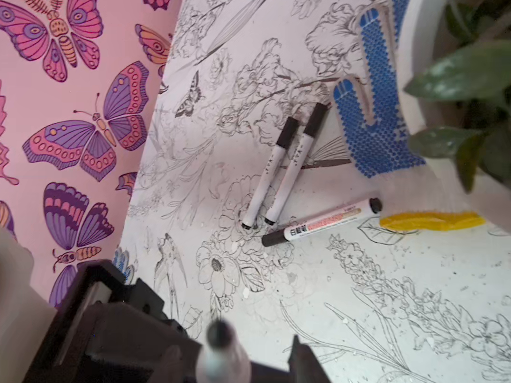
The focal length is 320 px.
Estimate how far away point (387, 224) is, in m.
0.265
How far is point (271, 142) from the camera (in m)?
0.401
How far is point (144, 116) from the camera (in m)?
0.746
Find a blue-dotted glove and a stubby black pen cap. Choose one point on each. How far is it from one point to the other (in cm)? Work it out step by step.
Blue-dotted glove: at (378, 143), depth ≈ 29.0 cm
Stubby black pen cap: at (317, 115), depth ≈ 34.3 cm
Gap across the image ≈ 5.3 cm
Depth gap = 34.3 - 29.0 = 5.3 cm
Total distance = sqrt(gap across the image^2 + depth gap^2) = sqrt(5.3^2 + 5.3^2) = 7.5 cm
